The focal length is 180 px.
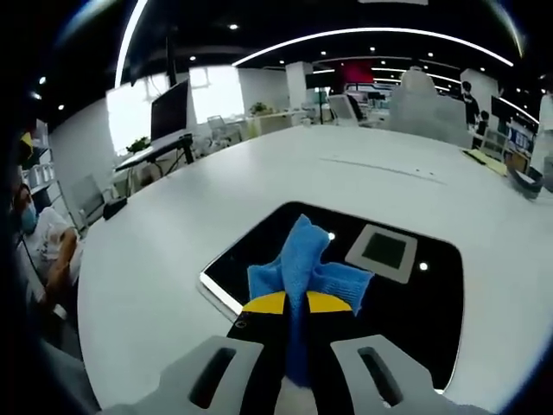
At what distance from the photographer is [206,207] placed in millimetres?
281

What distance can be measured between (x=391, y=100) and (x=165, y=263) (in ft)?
3.635

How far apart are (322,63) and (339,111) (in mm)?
5144

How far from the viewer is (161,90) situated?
110.26 inches

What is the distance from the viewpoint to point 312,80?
304.9 cm

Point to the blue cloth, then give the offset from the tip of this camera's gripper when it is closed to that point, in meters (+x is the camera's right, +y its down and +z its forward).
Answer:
[304,264], offset (-0.001, -0.020, -0.010)

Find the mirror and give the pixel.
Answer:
(389, 294)

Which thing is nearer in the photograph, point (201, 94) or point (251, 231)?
point (251, 231)

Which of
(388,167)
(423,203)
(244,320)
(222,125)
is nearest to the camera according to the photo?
(244,320)

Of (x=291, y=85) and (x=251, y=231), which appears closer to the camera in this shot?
(x=251, y=231)

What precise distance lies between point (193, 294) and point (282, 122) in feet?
13.573

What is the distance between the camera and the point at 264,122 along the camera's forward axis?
3.405 m

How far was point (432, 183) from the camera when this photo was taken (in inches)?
10.31

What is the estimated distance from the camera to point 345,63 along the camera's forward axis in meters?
1.998

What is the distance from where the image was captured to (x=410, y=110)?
684 millimetres

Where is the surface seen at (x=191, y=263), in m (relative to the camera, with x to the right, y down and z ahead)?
(-0.108, 0.056, 0.177)

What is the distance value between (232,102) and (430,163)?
17.821ft

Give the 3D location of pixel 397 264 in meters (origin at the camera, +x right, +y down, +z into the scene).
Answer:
(0.096, 0.046, 0.136)

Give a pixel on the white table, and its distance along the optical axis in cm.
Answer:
[155, 285], 14.9 cm

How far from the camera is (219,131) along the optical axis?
11.670 feet
